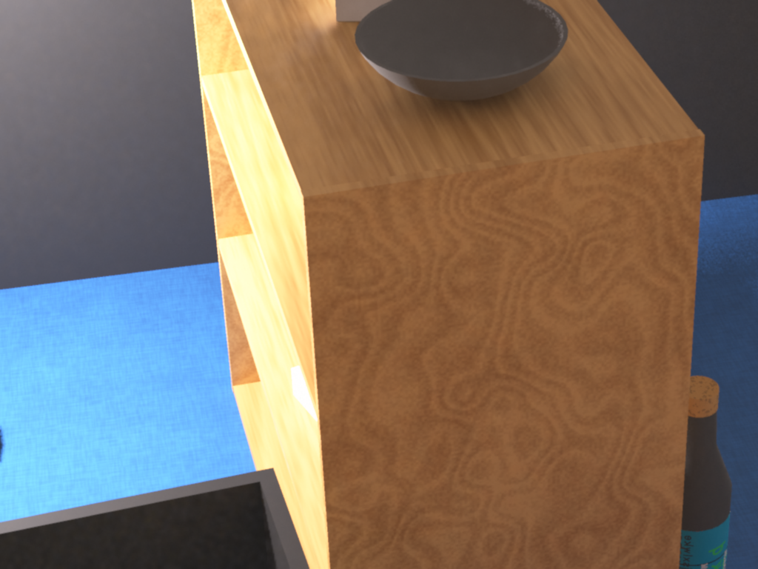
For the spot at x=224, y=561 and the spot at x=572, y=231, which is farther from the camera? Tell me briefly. The spot at x=224, y=561 sits farther back.
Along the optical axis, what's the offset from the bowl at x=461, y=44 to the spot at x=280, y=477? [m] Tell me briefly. The spot at x=280, y=477 is farther by 0.42 metres.
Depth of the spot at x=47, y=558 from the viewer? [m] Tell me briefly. The camera is 1.45 metres from the spot at x=47, y=558.
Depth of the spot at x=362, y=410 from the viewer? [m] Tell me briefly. Approximately 1.25 metres.
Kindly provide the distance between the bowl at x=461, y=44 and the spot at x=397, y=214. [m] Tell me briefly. Just about 0.18 metres.
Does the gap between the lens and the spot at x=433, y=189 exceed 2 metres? nope
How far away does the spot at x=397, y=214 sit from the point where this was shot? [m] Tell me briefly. Roughly 1.18 metres.
